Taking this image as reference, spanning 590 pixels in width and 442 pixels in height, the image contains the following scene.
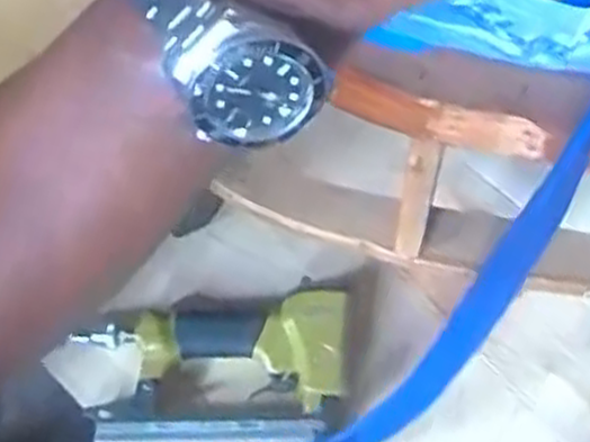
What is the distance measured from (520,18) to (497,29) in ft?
0.04

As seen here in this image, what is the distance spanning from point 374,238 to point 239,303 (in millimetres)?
162

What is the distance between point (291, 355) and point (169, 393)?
102mm

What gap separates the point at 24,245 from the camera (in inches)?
10.42

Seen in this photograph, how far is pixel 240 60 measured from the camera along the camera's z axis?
233 mm

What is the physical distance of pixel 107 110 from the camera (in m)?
0.25

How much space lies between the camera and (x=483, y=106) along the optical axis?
0.42 metres

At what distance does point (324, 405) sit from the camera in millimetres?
680

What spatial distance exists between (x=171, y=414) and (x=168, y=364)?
0.05 metres

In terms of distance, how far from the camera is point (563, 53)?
0.36 meters

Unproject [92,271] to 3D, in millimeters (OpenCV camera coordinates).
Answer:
(-64, 16, 278)

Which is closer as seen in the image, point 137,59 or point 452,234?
point 137,59

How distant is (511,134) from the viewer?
427mm

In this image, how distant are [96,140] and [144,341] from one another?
1.502 ft

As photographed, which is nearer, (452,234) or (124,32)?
(124,32)

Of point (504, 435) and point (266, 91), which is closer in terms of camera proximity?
point (266, 91)

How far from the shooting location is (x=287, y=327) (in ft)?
2.27

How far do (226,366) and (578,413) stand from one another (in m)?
0.30

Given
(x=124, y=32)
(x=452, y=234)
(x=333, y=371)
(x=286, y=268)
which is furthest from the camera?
(x=286, y=268)

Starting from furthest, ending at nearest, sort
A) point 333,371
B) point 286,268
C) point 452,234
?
point 286,268
point 333,371
point 452,234

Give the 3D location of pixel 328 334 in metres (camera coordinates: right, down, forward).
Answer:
(0.026, 0.089, 0.678)

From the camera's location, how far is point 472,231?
606mm

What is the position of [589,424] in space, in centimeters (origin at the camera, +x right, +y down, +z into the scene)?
(24.4, 16.9, 70.7)
